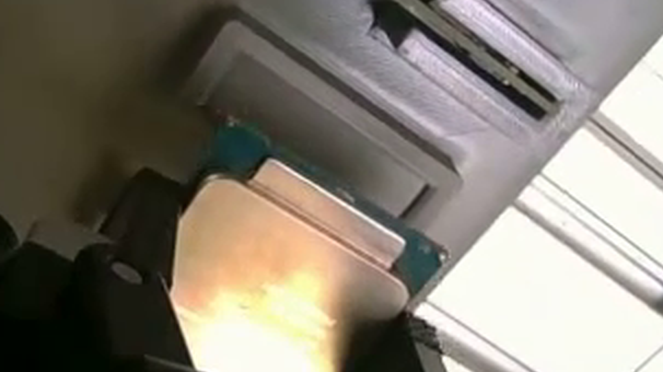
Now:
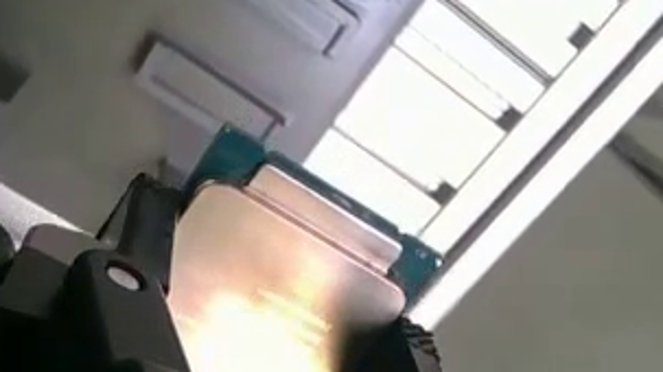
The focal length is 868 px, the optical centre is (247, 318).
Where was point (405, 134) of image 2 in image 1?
[519, 332]
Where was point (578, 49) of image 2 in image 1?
out of view
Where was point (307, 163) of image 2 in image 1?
hidden
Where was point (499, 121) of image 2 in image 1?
out of view
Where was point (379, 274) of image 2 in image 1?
moved
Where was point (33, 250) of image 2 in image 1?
on the gripper
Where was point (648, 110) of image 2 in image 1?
out of view
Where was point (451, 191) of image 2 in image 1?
out of view
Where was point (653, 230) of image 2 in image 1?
out of view
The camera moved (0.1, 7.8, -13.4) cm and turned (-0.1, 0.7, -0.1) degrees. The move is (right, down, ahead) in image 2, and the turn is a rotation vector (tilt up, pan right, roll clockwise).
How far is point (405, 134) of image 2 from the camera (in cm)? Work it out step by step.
Match in image 1: (519, 332)
Lens distortion: small
With the camera's turn undone = (519, 332) rotated by (0.1, -0.7, 0.1) degrees = (507, 331)
Disparity in y = 331 - 134 = 197 px
Pixels from centre = 331 - 318 = 13 px
Depth = (focal length * move down - pixels from centre * move ahead) / disparity = (868 * 7.8 - 13 * (-13.4)) / 197 = (6770.4 - (-174.2)) / 197 = 6944.6 / 197 = 35.3 cm
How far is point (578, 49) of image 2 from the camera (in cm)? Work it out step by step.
Match in image 1: out of view, so can't triangulate
Depth by eye ≈ 33.5 cm
